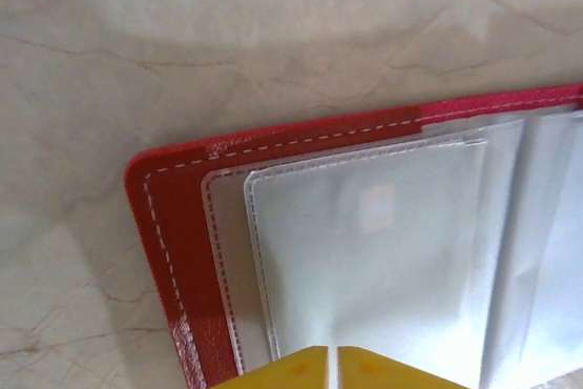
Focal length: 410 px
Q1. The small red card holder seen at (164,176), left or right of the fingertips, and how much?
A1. I'd say 0.031 metres left.

